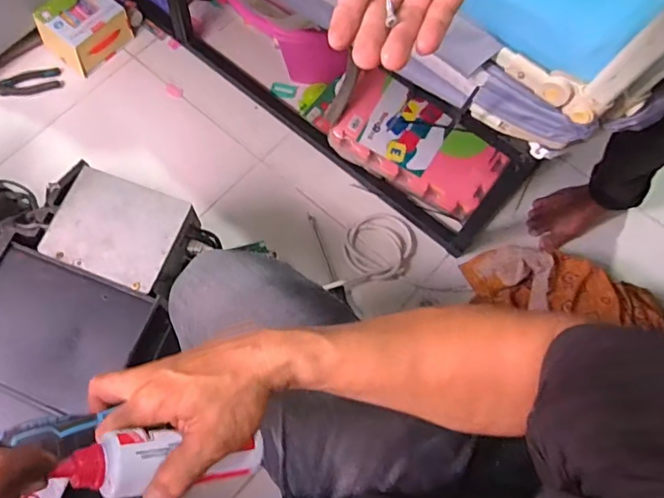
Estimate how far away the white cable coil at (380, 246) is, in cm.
97.2
